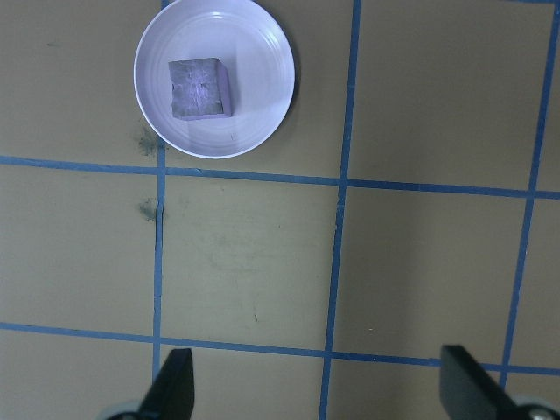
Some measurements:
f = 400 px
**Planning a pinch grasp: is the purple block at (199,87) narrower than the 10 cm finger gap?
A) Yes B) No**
A

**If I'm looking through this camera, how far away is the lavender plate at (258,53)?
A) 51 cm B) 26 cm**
A

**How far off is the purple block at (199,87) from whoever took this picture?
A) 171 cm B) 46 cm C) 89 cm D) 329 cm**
B

